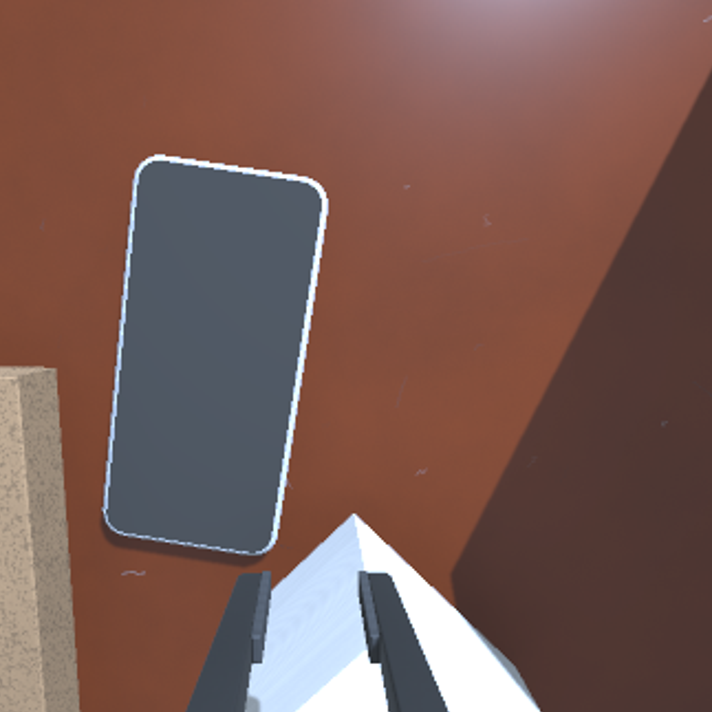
**For this image, determine the depth of the surface at (296,102).**
17.9 centimeters

**For this image, determine the depth of the phone located at (210,351).**
17.6 centimeters

**For this image, determine the depth of the surface at (347,314).**
18.7 centimeters

**For this image, determine the depth of the surface at (203,501).**
18.0 centimeters

